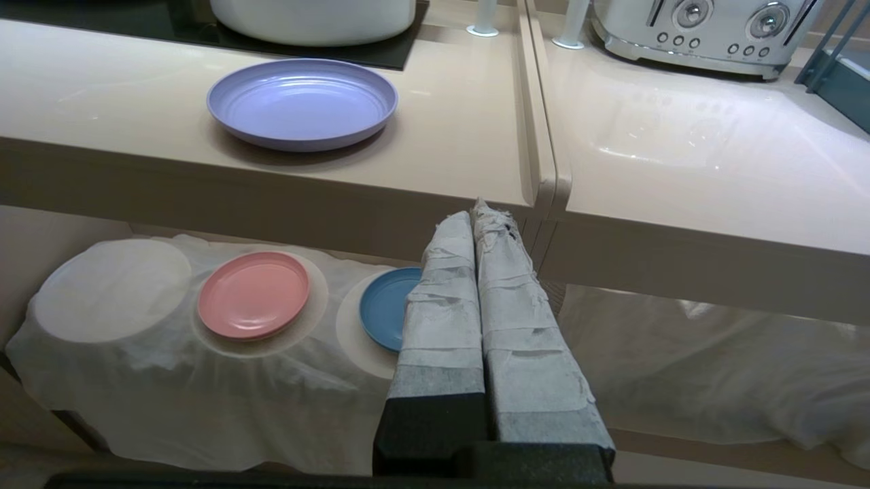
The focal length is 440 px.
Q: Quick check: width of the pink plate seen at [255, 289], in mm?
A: Approximately 200 mm.
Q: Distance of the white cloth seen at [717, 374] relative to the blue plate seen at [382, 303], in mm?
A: Roughly 600 mm in a straight line.
